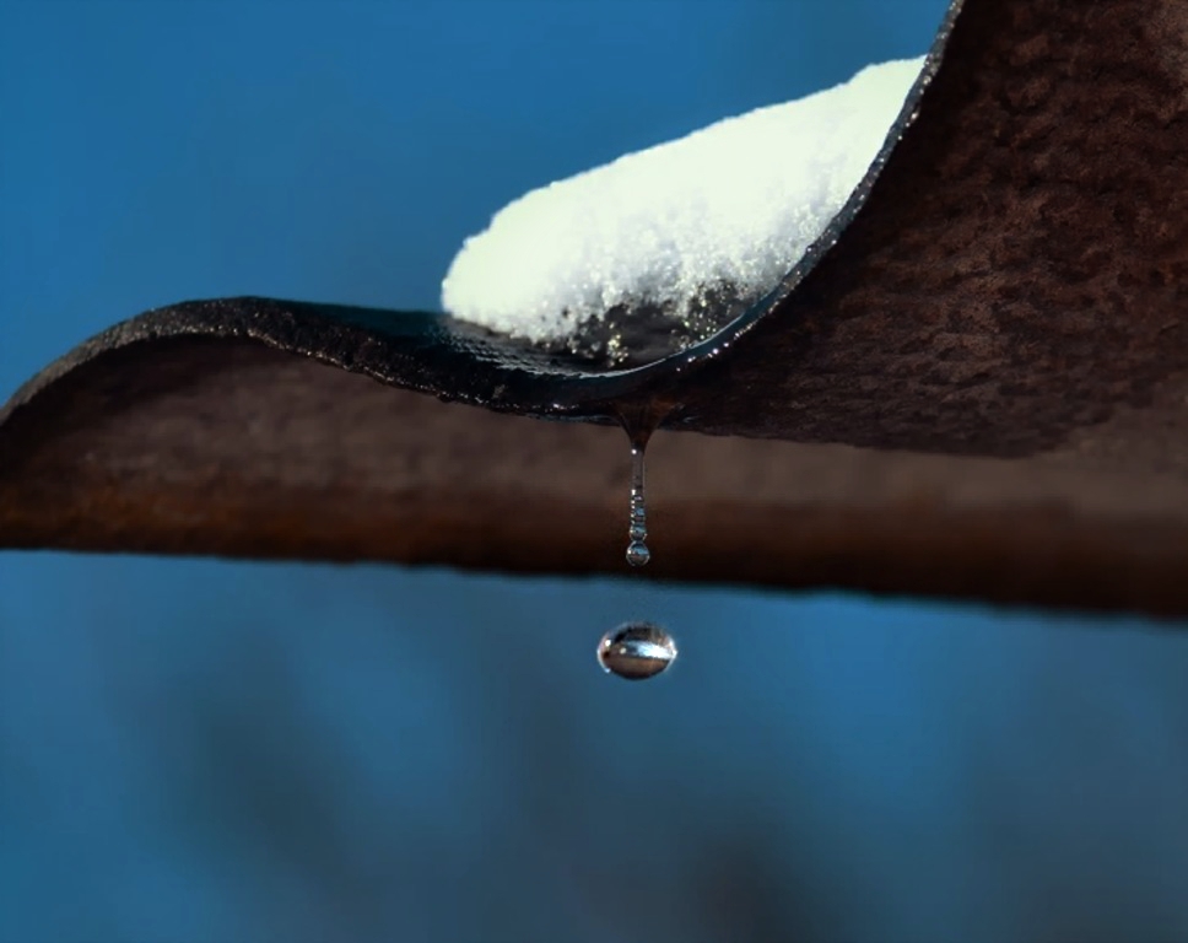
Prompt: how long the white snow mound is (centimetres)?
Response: 4 cm

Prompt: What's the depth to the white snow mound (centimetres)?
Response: 13 cm

